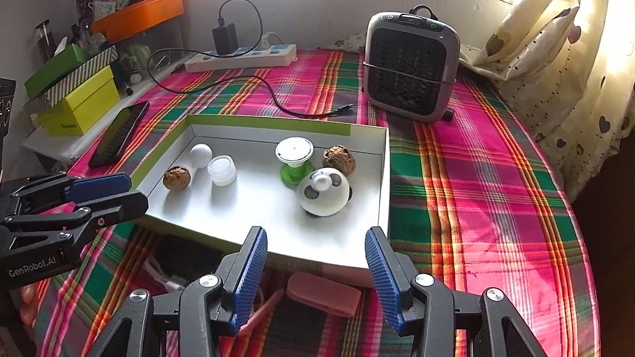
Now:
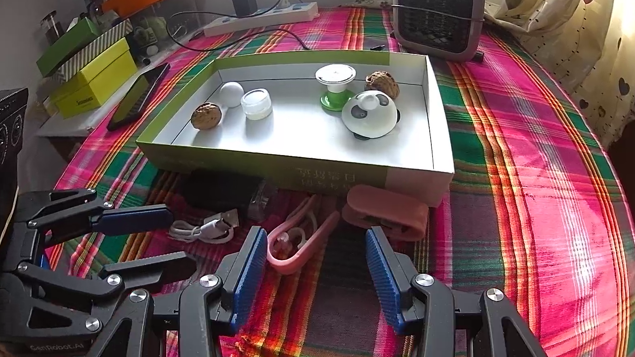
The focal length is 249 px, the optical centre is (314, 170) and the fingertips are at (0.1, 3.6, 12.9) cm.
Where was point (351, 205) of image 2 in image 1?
[291, 290]
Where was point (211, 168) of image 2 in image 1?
[179, 235]
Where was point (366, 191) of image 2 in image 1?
[305, 278]
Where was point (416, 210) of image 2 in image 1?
[347, 297]
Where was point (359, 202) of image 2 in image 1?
[297, 289]
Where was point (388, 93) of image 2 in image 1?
[343, 170]
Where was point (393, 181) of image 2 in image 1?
[328, 272]
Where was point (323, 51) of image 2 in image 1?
[289, 115]
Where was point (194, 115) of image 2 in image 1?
[165, 177]
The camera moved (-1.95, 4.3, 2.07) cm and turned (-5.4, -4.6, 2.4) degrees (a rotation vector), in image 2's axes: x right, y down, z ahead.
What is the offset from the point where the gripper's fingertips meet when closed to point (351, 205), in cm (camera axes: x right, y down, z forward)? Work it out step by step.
Match in image 1: (291, 290)
Lens distortion: too large to triangulate
Depth by eye ≈ 12.8 cm
Right of the camera = (x − centre x) × depth / focal length = (351 − 314) × 12.8 / 249 = 1.9 cm
Down from the camera = (y − centre y) × depth / focal length = (205 − 170) × 12.8 / 249 = 1.8 cm
Offset = (right, down, depth) − fingertips = (1.9, 1.8, 12.8) − (0.1, 3.6, 12.9) = (1.8, -1.8, -0.1) cm
Between the fingers? maybe
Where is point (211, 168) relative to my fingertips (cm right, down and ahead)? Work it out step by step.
Match in image 1: (179, 235)
Lens distortion: too large to triangulate
Depth by eye ≈ 16.8 cm
Right of the camera ≈ -7.3 cm
Down from the camera ≈ -0.1 cm
Offset = (right, down, depth) − fingertips = (-7.3, -0.1, 16.8) − (0.1, 3.6, 12.9) = (-7.4, -3.7, 3.9) cm
Between the fingers? no
